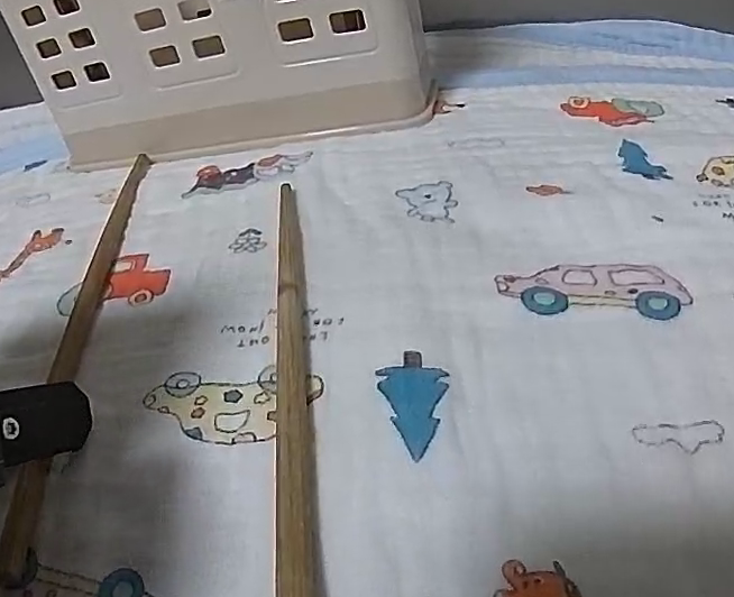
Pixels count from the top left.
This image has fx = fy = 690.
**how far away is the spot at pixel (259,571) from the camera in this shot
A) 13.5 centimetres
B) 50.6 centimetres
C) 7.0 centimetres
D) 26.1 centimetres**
A

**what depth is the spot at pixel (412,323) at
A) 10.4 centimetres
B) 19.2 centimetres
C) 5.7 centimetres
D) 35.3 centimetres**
B

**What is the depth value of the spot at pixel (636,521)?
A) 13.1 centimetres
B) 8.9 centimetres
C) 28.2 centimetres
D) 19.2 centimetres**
A

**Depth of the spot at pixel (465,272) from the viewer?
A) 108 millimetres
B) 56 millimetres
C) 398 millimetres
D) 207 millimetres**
D

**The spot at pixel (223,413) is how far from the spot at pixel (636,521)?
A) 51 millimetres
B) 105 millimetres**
B

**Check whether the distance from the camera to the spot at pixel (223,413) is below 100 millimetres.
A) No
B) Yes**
A

